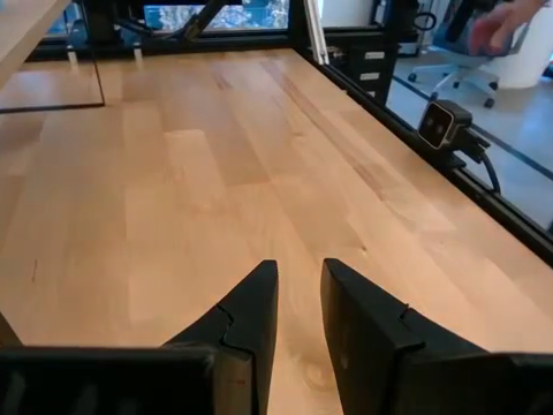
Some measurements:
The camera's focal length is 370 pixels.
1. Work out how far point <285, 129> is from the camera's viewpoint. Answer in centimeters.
Its depth is about 47.9 cm.
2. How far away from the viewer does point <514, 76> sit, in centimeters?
It's about 263.3 cm away.
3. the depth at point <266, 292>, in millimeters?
That's 80 mm.
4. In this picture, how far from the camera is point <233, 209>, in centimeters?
Approximately 34.8 cm.
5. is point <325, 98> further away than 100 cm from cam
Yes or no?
No
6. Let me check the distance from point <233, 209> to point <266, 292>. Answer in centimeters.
That's roughly 27.1 cm.
